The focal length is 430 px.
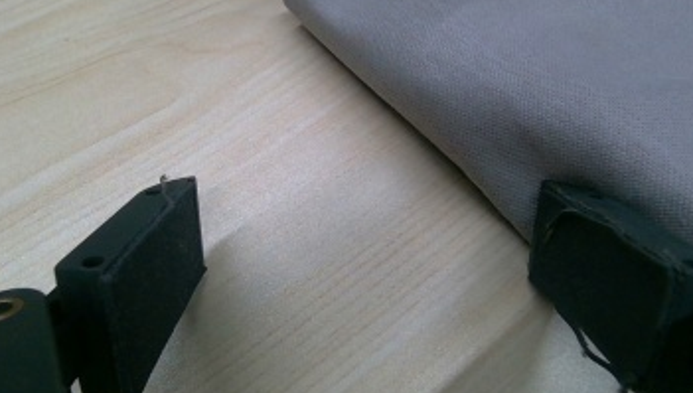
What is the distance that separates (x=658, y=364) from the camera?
6.6cm

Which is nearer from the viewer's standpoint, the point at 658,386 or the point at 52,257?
the point at 658,386

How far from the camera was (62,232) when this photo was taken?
0.11 metres

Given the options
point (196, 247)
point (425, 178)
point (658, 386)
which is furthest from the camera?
point (425, 178)

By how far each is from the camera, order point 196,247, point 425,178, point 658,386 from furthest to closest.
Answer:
point 425,178, point 196,247, point 658,386

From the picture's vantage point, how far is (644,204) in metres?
0.08

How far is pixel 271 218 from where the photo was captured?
111mm

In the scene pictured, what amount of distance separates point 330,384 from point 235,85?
0.287 ft

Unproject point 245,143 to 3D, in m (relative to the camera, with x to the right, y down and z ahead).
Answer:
(-0.029, -0.015, 0.120)

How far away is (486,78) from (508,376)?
6.5 cm

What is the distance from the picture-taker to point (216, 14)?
0.14m

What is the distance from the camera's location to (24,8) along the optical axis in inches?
5.55

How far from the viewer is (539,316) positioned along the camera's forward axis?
0.334 ft

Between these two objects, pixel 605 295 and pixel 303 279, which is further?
pixel 303 279

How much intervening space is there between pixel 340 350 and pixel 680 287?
0.06 metres

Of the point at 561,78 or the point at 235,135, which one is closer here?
the point at 561,78

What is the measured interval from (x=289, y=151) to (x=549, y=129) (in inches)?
2.57

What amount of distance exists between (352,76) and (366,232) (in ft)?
0.17

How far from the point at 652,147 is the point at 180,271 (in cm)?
9.3

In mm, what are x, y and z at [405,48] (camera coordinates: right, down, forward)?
(14, -35, 100)

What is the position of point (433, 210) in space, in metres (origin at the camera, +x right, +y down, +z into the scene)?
(0.022, 0.004, 0.113)

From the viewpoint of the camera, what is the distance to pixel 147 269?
0.228 feet

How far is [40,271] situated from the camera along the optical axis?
103 millimetres
